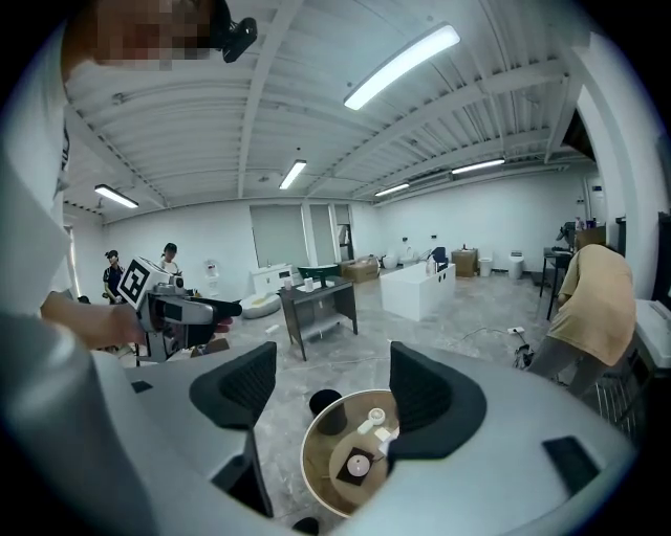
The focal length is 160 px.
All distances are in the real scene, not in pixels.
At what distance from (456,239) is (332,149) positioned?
4.204 meters

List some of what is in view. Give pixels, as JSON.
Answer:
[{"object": "container", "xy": [359, 466]}]

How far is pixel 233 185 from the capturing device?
3122 millimetres

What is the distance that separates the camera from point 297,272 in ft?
14.997

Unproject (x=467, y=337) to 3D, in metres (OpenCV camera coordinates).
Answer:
(1.559, 0.847, 1.406)

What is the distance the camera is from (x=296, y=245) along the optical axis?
4703 mm

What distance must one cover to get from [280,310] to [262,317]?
0.414 m

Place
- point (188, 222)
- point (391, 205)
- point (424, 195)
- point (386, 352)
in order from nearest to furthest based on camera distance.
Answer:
1. point (386, 352)
2. point (188, 222)
3. point (424, 195)
4. point (391, 205)

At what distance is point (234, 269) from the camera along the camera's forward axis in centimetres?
367.0

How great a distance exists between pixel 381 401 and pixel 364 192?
205.36 inches

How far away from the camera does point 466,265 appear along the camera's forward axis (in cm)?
340.7

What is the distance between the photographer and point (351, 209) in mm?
5516

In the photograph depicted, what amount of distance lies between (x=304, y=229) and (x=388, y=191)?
9.432ft

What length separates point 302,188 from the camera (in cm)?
438.4

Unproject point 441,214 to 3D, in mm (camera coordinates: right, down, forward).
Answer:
(3367, -1567, 4178)

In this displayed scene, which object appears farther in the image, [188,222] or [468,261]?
[468,261]

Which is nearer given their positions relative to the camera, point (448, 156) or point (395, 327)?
point (395, 327)

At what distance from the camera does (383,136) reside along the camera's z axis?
204.6 cm
